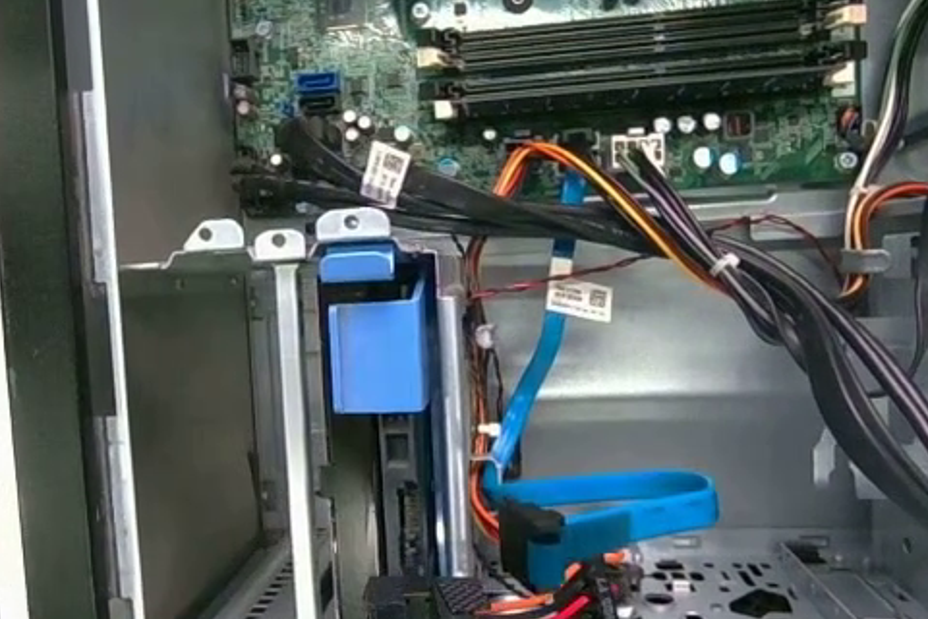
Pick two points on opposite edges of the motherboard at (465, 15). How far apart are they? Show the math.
Actual size ≈ 24.1 cm
Endpoints: (231, 15), (863, 15)
Size in the image = 863 − 231 = 632 px
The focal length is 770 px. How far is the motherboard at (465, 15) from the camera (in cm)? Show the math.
Distance from the camera = focal length × actual size / size in the image = 770 × 24.1 / 632 = 29.4 cm
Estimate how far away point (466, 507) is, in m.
0.193
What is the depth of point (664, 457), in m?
0.324
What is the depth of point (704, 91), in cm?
28.1
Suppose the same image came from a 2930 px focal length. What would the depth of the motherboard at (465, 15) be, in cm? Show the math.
Distance from the camera = focal length × actual size / size in the image = 2930 × 24.1 / 632 = 111.7 cm
